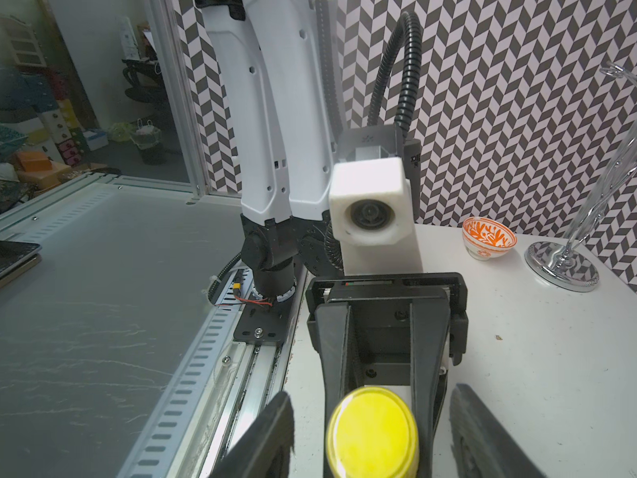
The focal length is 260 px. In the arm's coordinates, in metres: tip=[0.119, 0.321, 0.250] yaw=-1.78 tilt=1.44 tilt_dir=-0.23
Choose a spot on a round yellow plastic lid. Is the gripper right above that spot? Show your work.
Round yellow plastic lid: pixel (371, 443)
Going straight down, the gripper lands at: (356, 409)
Error right in the picture: about 0.006 m
Error up in the picture: about -0.009 m
Picture right, in the arm's axes = (cos(yaw), sin(yaw)) = (cos(-1.78), sin(-1.78)) = (-0.208, -0.978)
Picture up, in the arm's axes = (-sin(yaw), cos(yaw)) = (0.978, -0.208)
Move = error right * picture right + error up * picture up = 0.006 * (-0.208, -0.978) + (-0.009) * (0.978, -0.208) = (-0.010, -0.004) m
Goal = tip + move = (0.119, 0.321) + (-0.010, -0.004) = (0.109, 0.317) m
Length of the move = sqrt((-0.010)^2 + (-0.004)^2) = 0.011 m
Lined up (within 0.02 m)? 0.011 < 0.02, so yes
